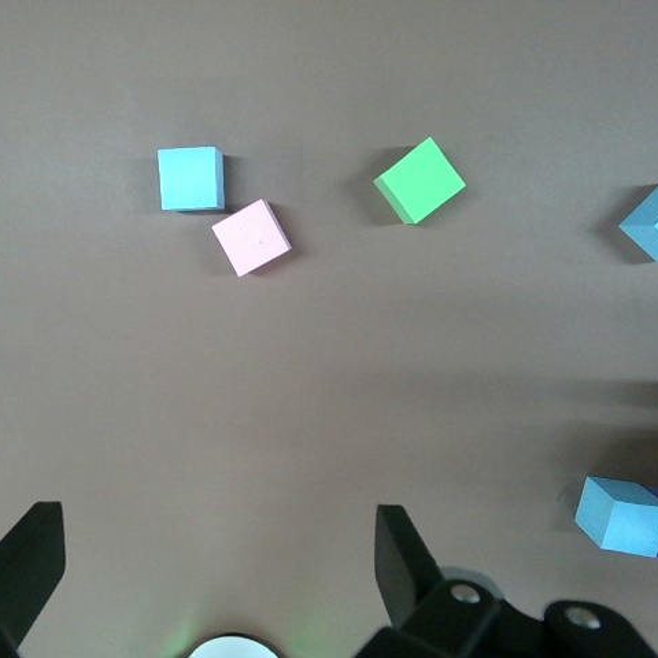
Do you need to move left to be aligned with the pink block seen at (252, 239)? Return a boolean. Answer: False
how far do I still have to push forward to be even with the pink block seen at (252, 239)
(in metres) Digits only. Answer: 0.404
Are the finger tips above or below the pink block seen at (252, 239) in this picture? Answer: Below
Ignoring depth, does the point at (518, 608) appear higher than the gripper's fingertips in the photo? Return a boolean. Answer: False
